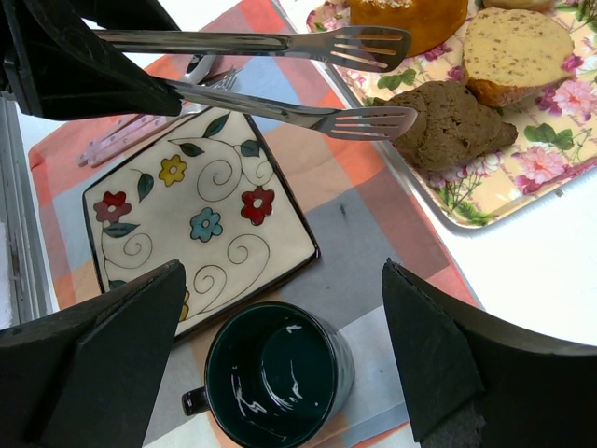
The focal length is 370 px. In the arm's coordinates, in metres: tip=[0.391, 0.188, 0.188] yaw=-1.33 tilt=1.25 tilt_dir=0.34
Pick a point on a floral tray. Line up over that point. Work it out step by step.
Floral tray: at (522, 177)
Where the gripper would land: (346, 317)
Gap right in the picture ≈ 0.147 m
Gap up in the picture ≈ 0.104 m
Picture right, in the arm's axes = (cos(yaw), sin(yaw)) = (cos(-1.33), sin(-1.33)) = (0.238, -0.971)
Picture up, in the arm's axes = (-sin(yaw), cos(yaw)) = (0.971, 0.238)
Move = gap right × picture right + gap up × picture up = 0.147 × (0.238, -0.971) + 0.104 × (0.971, 0.238) = (0.136, -0.118) m
Goal = tip + move = (0.391, 0.188) + (0.136, -0.118) = (0.527, 0.070) m
Length of the move = √(0.136² + (-0.118)²) = 0.180 m
Lined up to begin with (within 0.02 m)? 0.180 ≥ 0.02, so no
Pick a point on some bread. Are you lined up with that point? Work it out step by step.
Bread: at (452, 121)
Where the gripper would land: (346, 317)
Gap right in the picture ≈ 0.093 m
Gap up in the picture ≈ 0.133 m
Picture right, in the arm's axes = (cos(yaw), sin(yaw)) = (cos(-1.33), sin(-1.33)) = (0.238, -0.971)
Picture up, in the arm's axes = (-sin(yaw), cos(yaw)) = (0.971, 0.238)
Move = gap right × picture right + gap up × picture up = 0.093 × (0.238, -0.971) + 0.133 × (0.971, 0.238) = (0.151, -0.059) m
Goal = tip + move = (0.391, 0.188) + (0.151, -0.059) = (0.542, 0.129) m
Length of the move = √(0.151² + (-0.059)²) = 0.162 m
Lined up (within 0.02 m)? 0.162 ≥ 0.02, so no
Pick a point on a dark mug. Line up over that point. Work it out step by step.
Dark mug: at (275, 378)
Where the gripper would land: (346, 317)
Gap right in the picture ≈ -0.055 m
Gap up in the picture ≈ -0.047 m
Picture right, in the arm's axes = (cos(yaw), sin(yaw)) = (cos(-1.33), sin(-1.33)) = (0.238, -0.971)
Picture up, in the arm's axes = (-sin(yaw), cos(yaw)) = (0.971, 0.238)
Move = gap right × picture right + gap up × picture up = -0.055 × (0.238, -0.971) + (-0.047) × (0.971, 0.238) = (-0.059, 0.042) m
Goal = tip + move = (0.391, 0.188) + (-0.059, 0.042) = (0.332, 0.230) m
Length of the move = √((-0.059)² + 0.042²) = 0.072 m
Lined up to begin with (within 0.02 m)? 0.072 ≥ 0.02, so no
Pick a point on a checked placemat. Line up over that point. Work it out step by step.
Checked placemat: at (373, 224)
Where the gripper would land: (346, 317)
Gap right in the picture ≈ 0.027 m
Gap up in the picture ≈ 0.078 m
Picture right, in the arm's axes = (cos(yaw), sin(yaw)) = (cos(-1.33), sin(-1.33)) = (0.238, -0.971)
Picture up, in the arm's axes = (-sin(yaw), cos(yaw)) = (0.971, 0.238)
Move = gap right × picture right + gap up × picture up = 0.027 × (0.238, -0.971) + 0.078 × (0.971, 0.238) = (0.082, -0.008) m
Goal = tip + move = (0.391, 0.188) + (0.082, -0.008) = (0.473, 0.180) m
Length of the move = √(0.082² + (-0.008)²) = 0.082 m
Lined up to begin with (within 0.02 m)? 0.082 ≥ 0.02, so no
